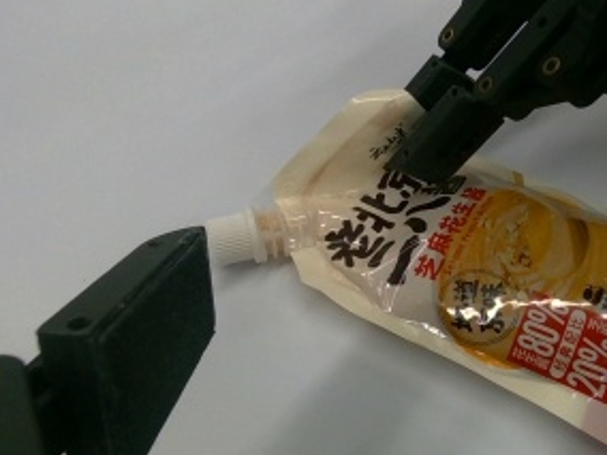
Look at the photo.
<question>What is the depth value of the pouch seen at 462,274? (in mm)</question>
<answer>145 millimetres.</answer>
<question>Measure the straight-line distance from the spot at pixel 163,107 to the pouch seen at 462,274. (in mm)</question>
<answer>170 millimetres.</answer>
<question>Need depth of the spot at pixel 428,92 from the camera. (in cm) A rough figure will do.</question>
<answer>16 centimetres.</answer>
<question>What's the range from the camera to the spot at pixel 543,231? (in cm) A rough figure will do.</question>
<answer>14 centimetres.</answer>
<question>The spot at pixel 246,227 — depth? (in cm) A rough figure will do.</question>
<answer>17 centimetres.</answer>
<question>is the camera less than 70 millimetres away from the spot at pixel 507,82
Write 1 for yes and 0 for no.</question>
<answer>0</answer>
